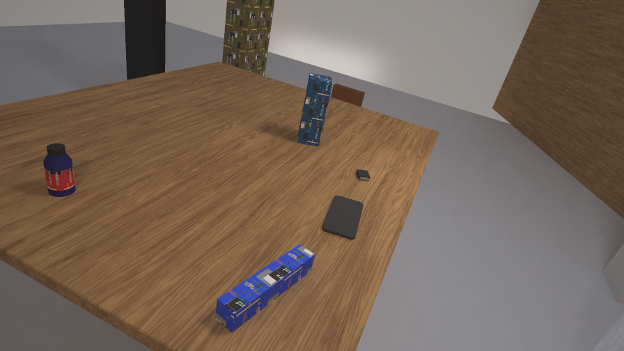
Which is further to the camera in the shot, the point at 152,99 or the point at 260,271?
the point at 152,99

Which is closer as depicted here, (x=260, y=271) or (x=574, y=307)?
(x=260, y=271)

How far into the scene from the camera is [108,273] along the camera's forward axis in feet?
2.048

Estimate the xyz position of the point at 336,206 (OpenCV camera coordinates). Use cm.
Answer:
(5.9, 7.6, 92.6)

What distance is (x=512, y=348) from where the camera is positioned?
1.547m

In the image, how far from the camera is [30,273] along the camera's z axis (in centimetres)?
61.5

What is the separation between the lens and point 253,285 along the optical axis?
0.606 meters

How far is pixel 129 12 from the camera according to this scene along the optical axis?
7.606 feet

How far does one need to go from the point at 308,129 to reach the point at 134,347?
3.002 ft

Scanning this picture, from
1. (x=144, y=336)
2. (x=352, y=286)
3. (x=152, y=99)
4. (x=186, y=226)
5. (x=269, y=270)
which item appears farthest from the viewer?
(x=152, y=99)

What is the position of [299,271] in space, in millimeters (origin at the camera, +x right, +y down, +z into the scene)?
(-23, 172, 675)

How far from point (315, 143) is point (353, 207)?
1.195 ft

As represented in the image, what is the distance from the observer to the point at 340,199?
3.146ft

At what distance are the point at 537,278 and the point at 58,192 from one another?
2177 mm

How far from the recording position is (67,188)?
2.521ft

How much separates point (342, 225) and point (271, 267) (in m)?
0.258

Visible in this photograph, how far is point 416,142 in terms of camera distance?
145.8cm
